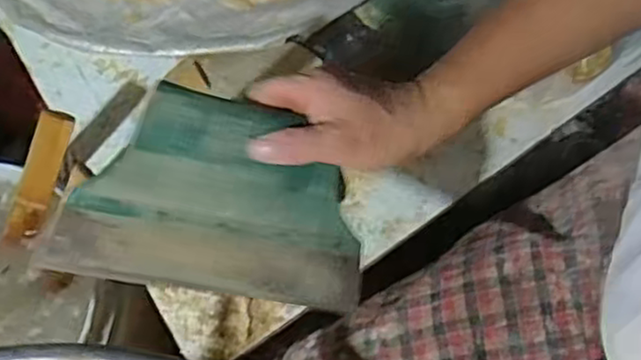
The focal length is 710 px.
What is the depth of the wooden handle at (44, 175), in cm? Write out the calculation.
Edges: (60, 112), (17, 242)
Physical span ≈ 13.6 cm
Span in pixels = √((60 - 17)² + (242 - 112)²) = 137 px
Distance = focal length · physical span / span in pixels = 710 · 13.6 / 137 = 70.5 cm
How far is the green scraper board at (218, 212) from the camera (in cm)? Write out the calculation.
Edges: (35, 247), (359, 295)
Physical span ≈ 20.9 cm
Span in pixels = √((359 - 35)² + (295 - 247)²) = 328 px
Distance = focal length · physical span / span in pixels = 710 · 20.9 / 328 = 45.2 cm
